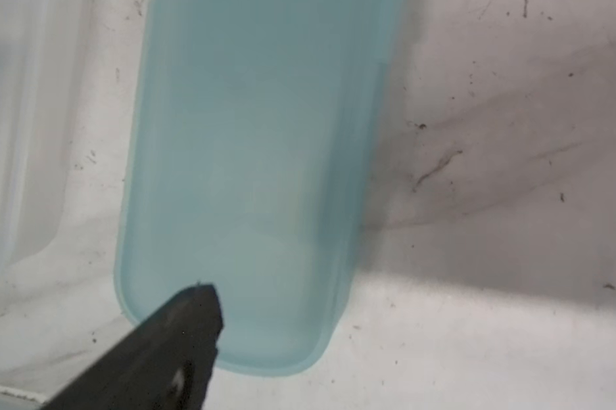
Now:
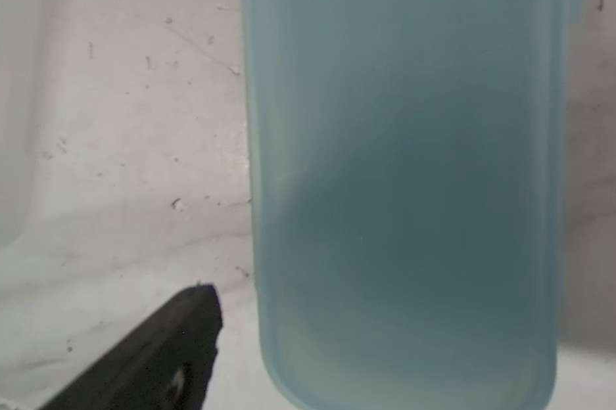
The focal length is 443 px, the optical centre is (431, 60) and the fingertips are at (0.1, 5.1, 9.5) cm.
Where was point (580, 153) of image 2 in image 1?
[518, 134]
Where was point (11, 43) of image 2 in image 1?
[53, 71]
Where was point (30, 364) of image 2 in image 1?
[58, 358]
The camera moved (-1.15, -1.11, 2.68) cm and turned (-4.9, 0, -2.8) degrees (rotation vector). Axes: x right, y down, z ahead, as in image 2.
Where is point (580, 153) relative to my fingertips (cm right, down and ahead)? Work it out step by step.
Same point in image 1: (518, 134)
Lens distortion: small
Corrected for the turn = (518, 134) rotated by (4.9, 0, 2.8) degrees = (514, 100)
Shift in x = 514 - 580 = -66 px
Pixels from centre = 514 - 431 = 83 px
Depth = (focal length · move right - pixels from centre · move ahead) / shift = (443 · (-1.15) - 83 · 2.68) / (-66) = (-509.45 - 222.44) / (-66) = -731.89 / (-66) = 11.1 cm
Right of the camera = (x - centre x) · depth / focal length = (580 - 431) · 11.1 / 443 = 3.7 cm
Down from the camera = (y - centre y) · depth / focal length = (153 - 60) · 11.1 / 443 = 2.3 cm
Offset = (right, down, depth) - fingertips = (3.7, 2.3, 11.1) - (0.1, 5.1, 9.5) = (3.6, -2.8, 1.6) cm
Between the fingers? no
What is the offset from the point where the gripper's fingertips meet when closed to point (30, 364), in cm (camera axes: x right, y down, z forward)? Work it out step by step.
Same point in image 1: (58, 358)
Lens distortion: small
Corrected for the turn = (58, 358) rotated by (4.9, 0, 2.8) degrees = (64, 289)
Shift in y = 289 - 364 = -75 px
Pixels from centre = 289 - 60 = 229 px
Depth = (focal length · move down - pixels from centre · move ahead) / shift = (443 · (-1.11) - 229 · 2.68) / (-75) = (-491.73 - 613.72) / (-75) = -1105.45 / (-75) = 14.7 cm
Right of the camera ≈ -13.4 cm
Down from the camera ≈ 9.4 cm
Offset = (right, down, depth) - fingertips = (-13.4, 9.4, 14.7) - (0.1, 5.1, 9.5) = (-13.5, 4.3, 5.2) cm
Between the fingers? no
